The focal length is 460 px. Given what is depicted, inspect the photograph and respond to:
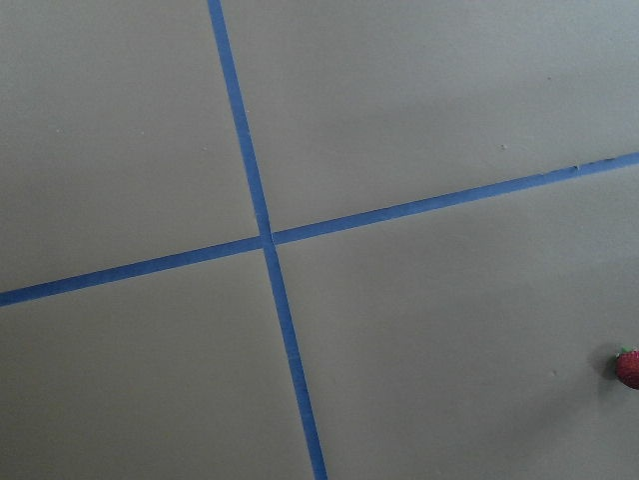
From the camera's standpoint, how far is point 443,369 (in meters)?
0.372

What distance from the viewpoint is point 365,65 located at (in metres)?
0.371

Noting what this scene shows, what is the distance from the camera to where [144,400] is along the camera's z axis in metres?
0.346

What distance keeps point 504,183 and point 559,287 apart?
98mm

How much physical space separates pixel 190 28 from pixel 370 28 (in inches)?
5.58

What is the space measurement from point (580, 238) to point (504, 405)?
0.499ft

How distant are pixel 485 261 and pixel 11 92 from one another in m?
0.386

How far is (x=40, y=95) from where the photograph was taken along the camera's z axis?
1.127ft

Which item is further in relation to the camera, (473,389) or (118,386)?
(473,389)

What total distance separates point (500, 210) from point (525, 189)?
0.092 feet

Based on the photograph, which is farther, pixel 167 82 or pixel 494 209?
pixel 494 209

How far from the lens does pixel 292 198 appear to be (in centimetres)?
36.2

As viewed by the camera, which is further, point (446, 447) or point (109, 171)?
point (446, 447)

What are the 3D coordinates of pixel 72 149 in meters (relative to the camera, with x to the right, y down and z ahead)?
(-0.184, -0.069, 0.345)

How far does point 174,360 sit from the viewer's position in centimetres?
34.9

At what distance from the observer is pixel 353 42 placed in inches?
14.59

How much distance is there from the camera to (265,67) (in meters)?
0.362

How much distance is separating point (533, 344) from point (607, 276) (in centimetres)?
8.7

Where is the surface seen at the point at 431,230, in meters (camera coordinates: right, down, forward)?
(0.090, -0.010, 0.374)

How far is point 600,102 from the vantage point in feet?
1.289

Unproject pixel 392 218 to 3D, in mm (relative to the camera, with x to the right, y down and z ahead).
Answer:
(58, -19, 371)
